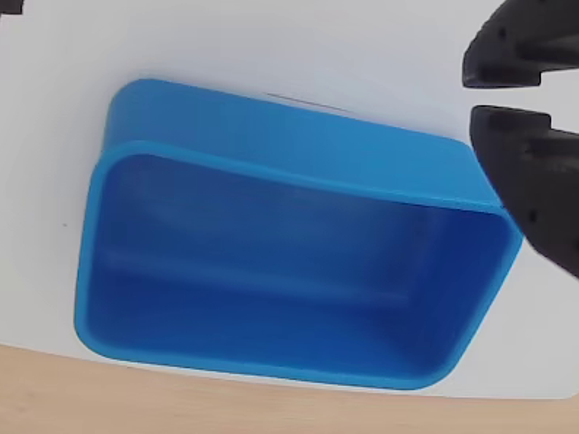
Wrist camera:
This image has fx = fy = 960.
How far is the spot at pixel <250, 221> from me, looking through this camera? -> Looks like 37.2 centimeters.
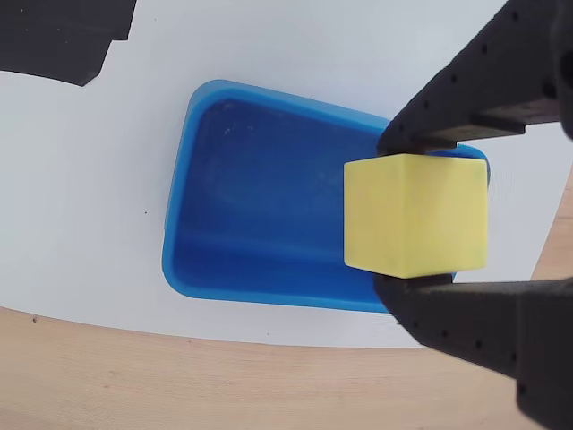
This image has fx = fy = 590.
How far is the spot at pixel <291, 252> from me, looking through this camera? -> Looks like 26.1 centimeters.
